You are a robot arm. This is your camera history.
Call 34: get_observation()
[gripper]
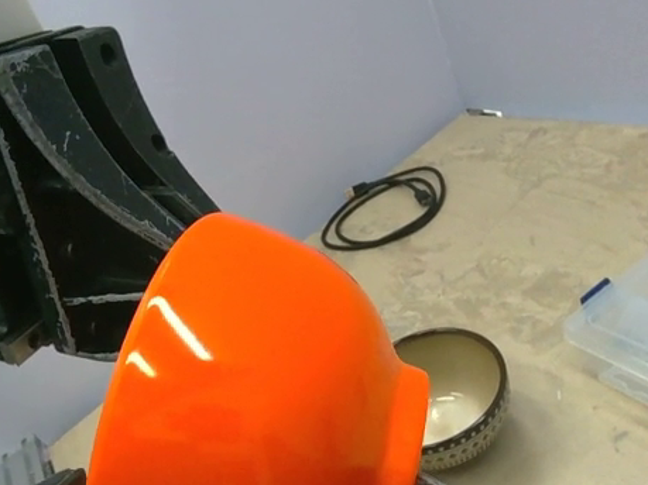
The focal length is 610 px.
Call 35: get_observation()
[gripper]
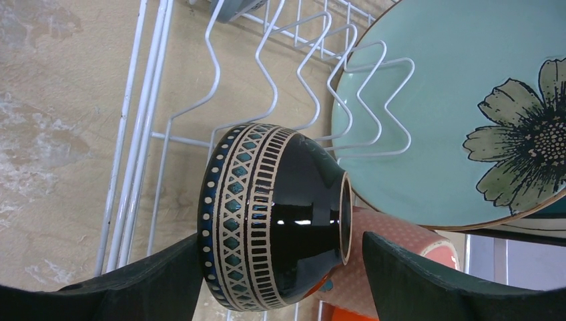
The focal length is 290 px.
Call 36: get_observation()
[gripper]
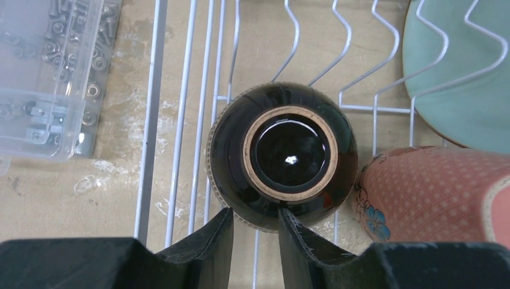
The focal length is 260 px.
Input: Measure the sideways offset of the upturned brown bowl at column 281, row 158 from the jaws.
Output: 0.015 m right
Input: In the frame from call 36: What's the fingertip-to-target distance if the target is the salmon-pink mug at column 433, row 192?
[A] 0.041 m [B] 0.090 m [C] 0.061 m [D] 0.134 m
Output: B
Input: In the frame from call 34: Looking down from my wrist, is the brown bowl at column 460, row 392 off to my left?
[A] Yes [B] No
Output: B
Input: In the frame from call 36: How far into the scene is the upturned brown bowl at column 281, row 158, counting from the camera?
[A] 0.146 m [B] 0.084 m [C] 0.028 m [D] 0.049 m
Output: A
